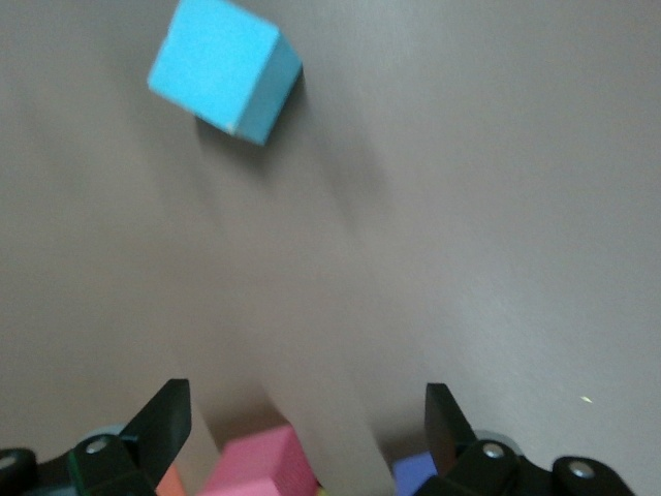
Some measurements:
Q1. After a 5.6 centimeters push forward along its pointing axis, is the end effector still shy of the light blue cube? (Y/N)
A1. Y

Q2. Gripper needs to go left or right to reach the light blue cube?
A2. left

Q3. In the gripper frame, how far must I translate up or down so I'm aligned with the light blue cube (cm)? Round it. Count up as positive.
A3. 16

